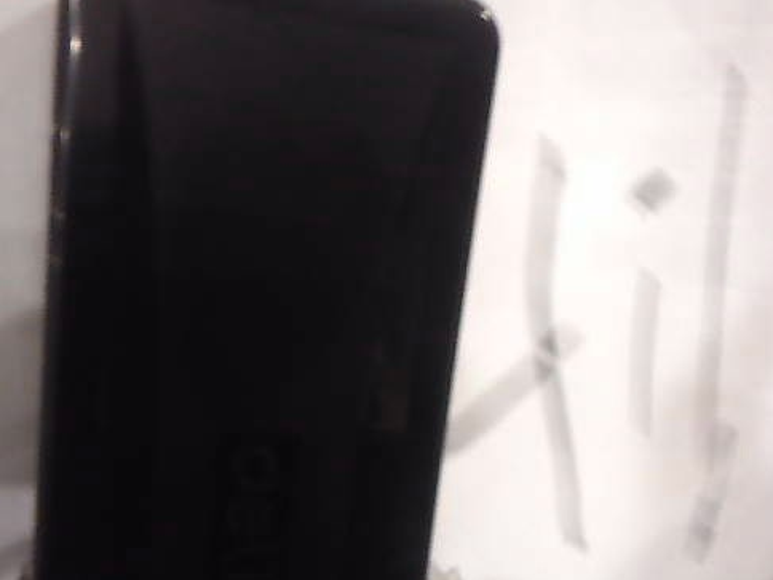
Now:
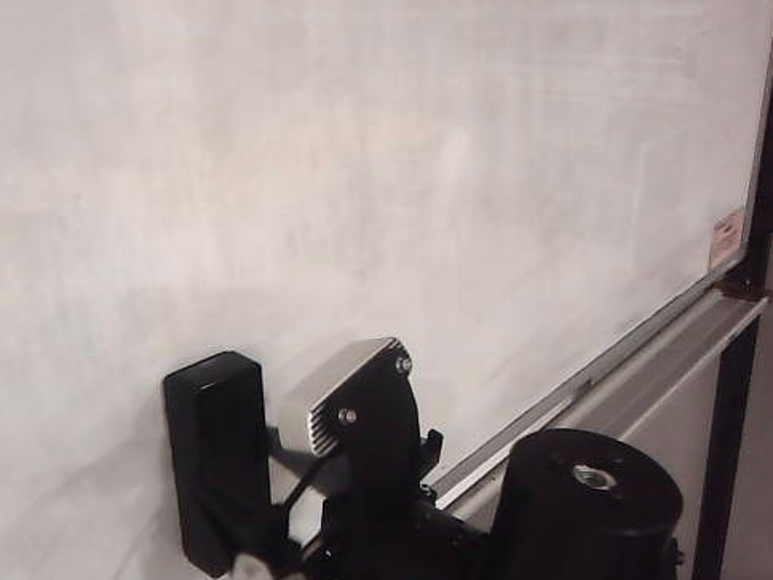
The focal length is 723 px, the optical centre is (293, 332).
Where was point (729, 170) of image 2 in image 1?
out of view
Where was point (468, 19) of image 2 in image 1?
out of view
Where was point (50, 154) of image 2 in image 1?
out of view
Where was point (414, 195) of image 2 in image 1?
out of view
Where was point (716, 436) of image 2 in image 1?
out of view
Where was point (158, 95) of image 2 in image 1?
out of view
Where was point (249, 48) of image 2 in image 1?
out of view
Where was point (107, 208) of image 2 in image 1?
out of view
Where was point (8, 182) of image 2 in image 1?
out of view
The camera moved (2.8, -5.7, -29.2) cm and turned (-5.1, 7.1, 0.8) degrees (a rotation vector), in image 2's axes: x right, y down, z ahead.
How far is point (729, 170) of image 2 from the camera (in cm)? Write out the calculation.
Match in image 1: out of view, so can't triangulate
Depth ≈ 81.7 cm
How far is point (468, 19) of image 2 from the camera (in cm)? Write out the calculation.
Match in image 1: out of view, so can't triangulate
Depth ≈ 45.5 cm
